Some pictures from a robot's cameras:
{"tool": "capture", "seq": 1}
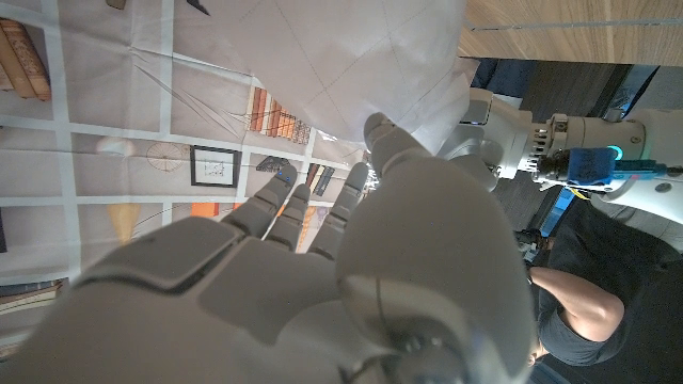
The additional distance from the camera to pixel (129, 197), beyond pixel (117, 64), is 0.09 metres.
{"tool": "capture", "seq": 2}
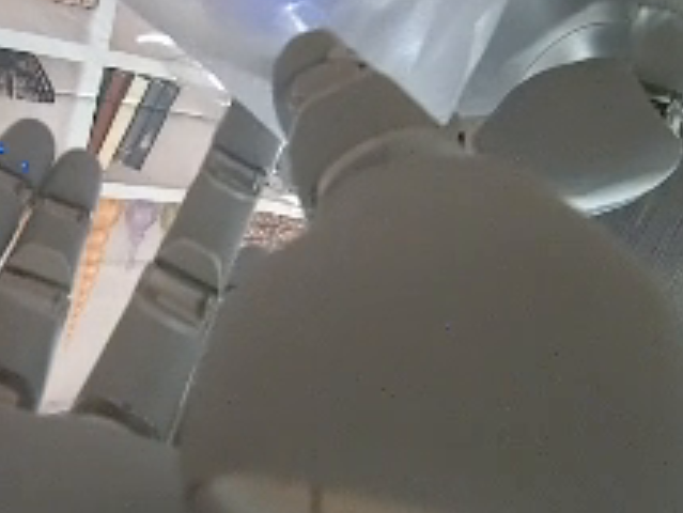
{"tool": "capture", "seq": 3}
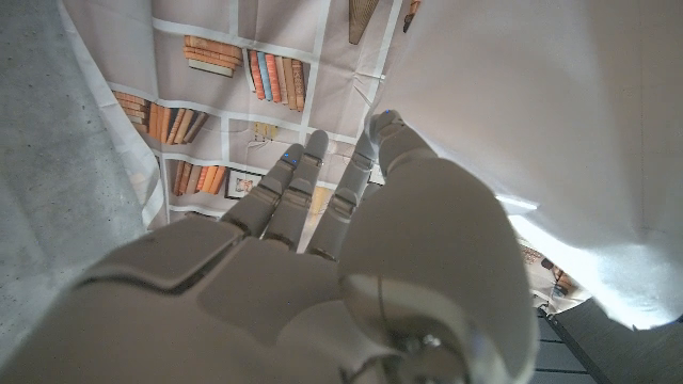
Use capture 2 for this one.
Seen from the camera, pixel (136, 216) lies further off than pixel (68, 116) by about 0.12 metres.
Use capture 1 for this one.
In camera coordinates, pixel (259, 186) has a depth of 0.69 metres.
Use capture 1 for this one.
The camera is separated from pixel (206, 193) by 0.62 metres.
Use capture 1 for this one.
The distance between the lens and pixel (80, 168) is 0.47 metres.
